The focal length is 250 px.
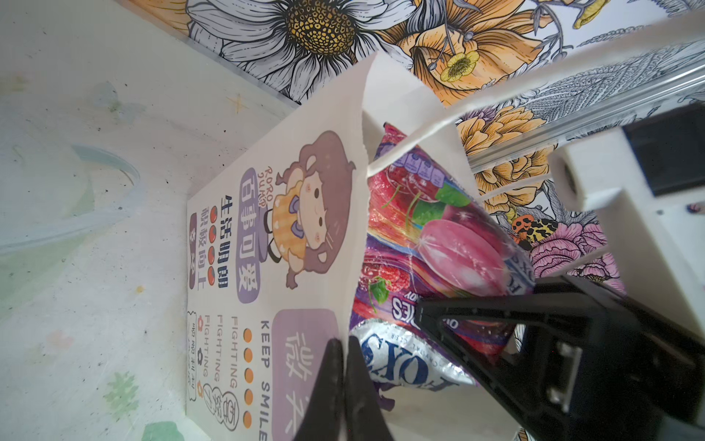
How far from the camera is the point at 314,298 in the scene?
107mm

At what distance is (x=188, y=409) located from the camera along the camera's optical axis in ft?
0.78

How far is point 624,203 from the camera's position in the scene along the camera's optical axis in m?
0.11

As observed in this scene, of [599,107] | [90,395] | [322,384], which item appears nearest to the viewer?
[322,384]

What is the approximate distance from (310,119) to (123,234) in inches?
9.61

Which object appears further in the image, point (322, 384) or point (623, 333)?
point (623, 333)

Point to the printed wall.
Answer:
(323, 81)

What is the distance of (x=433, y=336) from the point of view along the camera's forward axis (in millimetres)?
145

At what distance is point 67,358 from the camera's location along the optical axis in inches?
8.00

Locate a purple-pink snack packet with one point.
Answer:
[438, 237]

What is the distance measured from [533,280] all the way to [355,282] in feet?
0.39

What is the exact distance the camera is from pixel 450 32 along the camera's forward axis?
38.9 centimetres

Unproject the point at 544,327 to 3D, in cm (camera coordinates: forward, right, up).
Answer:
(11.2, 9.1, -4.9)

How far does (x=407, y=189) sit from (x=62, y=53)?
0.36 meters

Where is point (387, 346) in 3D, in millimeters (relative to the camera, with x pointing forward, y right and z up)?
(157, 28, -79)

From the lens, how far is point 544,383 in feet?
0.37

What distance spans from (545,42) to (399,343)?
527 millimetres

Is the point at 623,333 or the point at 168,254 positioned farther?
the point at 168,254

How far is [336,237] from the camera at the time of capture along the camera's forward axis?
103 mm
